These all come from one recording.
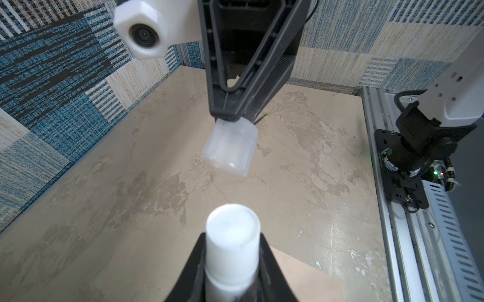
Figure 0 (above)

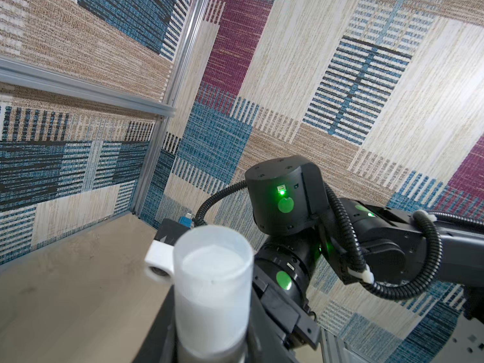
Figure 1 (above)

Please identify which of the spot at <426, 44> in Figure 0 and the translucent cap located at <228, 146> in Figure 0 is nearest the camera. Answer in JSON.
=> {"estimate": "translucent cap located at <228, 146> in Figure 0"}
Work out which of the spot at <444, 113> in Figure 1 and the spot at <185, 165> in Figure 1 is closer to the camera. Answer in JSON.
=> {"estimate": "spot at <444, 113> in Figure 1"}
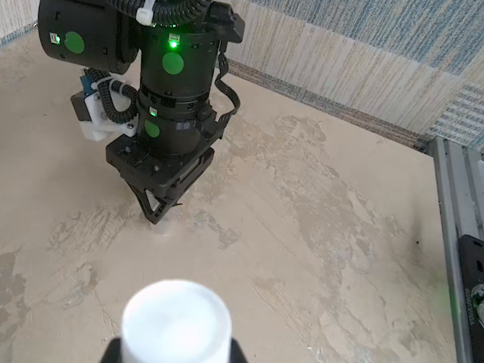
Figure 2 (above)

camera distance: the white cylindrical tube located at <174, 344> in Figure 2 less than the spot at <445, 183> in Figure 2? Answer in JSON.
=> {"estimate": true}
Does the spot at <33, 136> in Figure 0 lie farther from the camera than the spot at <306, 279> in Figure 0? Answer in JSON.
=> {"estimate": true}
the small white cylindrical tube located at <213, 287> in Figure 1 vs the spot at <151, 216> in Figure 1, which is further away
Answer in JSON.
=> {"estimate": "spot at <151, 216> in Figure 1"}
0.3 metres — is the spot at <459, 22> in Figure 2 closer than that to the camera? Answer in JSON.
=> {"estimate": false}
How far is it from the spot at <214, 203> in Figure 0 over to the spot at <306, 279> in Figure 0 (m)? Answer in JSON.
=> {"estimate_m": 0.205}
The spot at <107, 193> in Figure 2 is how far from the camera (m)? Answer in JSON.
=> {"estimate_m": 0.387}
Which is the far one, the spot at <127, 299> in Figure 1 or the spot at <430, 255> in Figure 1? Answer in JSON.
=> {"estimate": "spot at <127, 299> in Figure 1"}
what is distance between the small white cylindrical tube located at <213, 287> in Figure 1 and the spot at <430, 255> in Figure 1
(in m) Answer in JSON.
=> {"estimate_m": 0.255}
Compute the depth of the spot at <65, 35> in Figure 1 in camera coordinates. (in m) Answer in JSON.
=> {"estimate_m": 0.345}
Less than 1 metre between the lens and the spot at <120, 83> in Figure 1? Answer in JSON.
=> {"estimate": true}
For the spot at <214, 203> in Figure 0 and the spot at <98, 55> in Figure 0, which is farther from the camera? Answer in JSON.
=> {"estimate": "spot at <98, 55> in Figure 0"}
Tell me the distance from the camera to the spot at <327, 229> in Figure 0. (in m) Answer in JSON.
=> {"estimate_m": 0.327}
